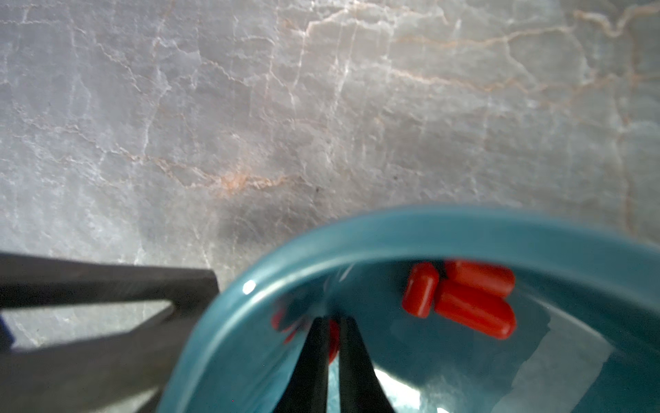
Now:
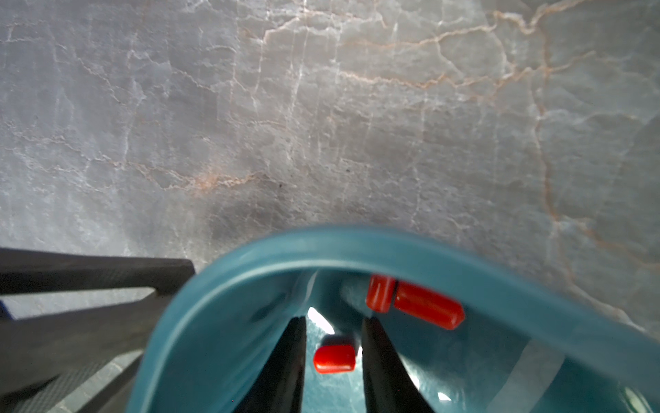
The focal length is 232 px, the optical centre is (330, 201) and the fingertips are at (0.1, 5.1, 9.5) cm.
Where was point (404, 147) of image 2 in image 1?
[462, 155]
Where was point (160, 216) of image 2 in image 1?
[180, 216]
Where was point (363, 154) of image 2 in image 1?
[413, 160]
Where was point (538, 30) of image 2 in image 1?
[625, 33]
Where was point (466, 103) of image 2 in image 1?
[537, 110]
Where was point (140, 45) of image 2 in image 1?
[168, 33]
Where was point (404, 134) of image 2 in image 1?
[462, 141]
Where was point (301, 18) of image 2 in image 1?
[351, 10]
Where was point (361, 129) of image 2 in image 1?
[413, 133]
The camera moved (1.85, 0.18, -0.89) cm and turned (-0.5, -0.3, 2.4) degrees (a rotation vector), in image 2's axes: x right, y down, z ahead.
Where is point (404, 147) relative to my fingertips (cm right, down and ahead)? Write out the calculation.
Match in image 1: (462, 155)
Lens distortion: small
Corrected for the turn = (462, 155) rotated by (0.5, 0.3, -2.4) degrees = (462, 147)
Shift in x = 462 - 404 = 58 px
Pixels from centre = 462 - 330 = 132 px
Depth = (focal length * move right - pixels from centre * move ahead) / shift = (232 * 1.85 - 132 * (-0.89)) / 58 = (429.2 - (-117.48)) / 58 = 546.68 / 58 = 9.4 cm
Right of the camera = (x - centre x) * depth / focal length = (404 - 330) * 9.4 / 232 = 3.0 cm
Down from the camera = (y - centre y) * depth / focal length = (147 - 201) * 9.4 / 232 = -2.2 cm
From the fingertips = (right, down, depth) - fingertips = (3.0, -2.2, 9.4) - (0.1, 5.1, 9.5) = (2.9, -7.3, -0.1) cm
Is that point where the fingertips would close? no
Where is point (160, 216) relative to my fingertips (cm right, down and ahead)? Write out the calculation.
Match in image 1: (180, 216)
Lens distortion: small
Corrected for the turn = (180, 216) rotated by (0.5, 0.3, -2.4) degrees = (183, 220)
Shift in x = 183 - 160 = 23 px
Pixels from centre = 183 - 330 = -147 px
Depth = (focal length * move right - pixels from centre * move ahead) / shift = (232 * 1.85 - (-147) * (-0.89)) / 23 = (429.2 - 130.83) / 23 = 298.37 / 23 = 13.0 cm
Right of the camera = (x - centre x) * depth / focal length = (160 - 330) * 13.0 / 232 = -9.5 cm
Down from the camera = (y - centre y) * depth / focal length = (216 - 201) * 13.0 / 232 = 0.8 cm
From the fingertips = (right, down, depth) - fingertips = (-9.5, 0.8, 13.0) - (0.1, 5.1, 9.5) = (-9.6, -4.3, 3.5) cm
Is that point where the fingertips would close? no
